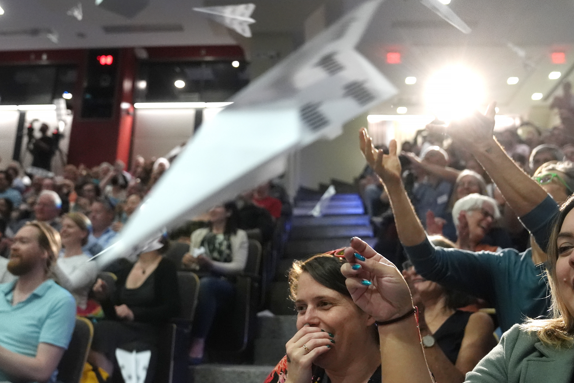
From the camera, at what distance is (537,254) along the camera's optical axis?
134cm

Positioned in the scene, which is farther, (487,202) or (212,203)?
(487,202)

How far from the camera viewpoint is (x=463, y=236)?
209 cm

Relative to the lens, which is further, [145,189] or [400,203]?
[145,189]

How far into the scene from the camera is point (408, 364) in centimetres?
80

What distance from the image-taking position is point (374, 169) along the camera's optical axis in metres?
1.20

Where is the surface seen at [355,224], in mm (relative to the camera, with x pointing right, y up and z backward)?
(559, -269, -4353)

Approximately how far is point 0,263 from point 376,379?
2.37 meters

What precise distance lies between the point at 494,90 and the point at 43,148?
6711mm

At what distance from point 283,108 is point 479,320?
1.28 metres

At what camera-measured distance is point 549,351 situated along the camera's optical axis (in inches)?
34.8

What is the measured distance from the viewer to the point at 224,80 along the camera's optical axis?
8.46 m

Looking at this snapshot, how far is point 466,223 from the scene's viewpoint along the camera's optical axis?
2065 millimetres

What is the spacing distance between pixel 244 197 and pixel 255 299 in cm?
110

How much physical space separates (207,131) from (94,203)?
3.39 meters

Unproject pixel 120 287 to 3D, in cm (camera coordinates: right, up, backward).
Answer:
(-78, -44, -249)

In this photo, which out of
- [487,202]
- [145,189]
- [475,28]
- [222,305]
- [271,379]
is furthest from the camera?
[475,28]

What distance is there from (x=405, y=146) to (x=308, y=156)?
1.61 m

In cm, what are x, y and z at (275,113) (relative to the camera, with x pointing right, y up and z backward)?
(-1, 7, -44)

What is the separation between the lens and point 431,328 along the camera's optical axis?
1.62 meters

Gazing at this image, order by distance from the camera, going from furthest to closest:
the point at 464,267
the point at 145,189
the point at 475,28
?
1. the point at 475,28
2. the point at 145,189
3. the point at 464,267

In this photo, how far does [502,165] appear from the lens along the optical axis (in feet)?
4.02

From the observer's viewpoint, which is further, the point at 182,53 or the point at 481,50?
the point at 182,53
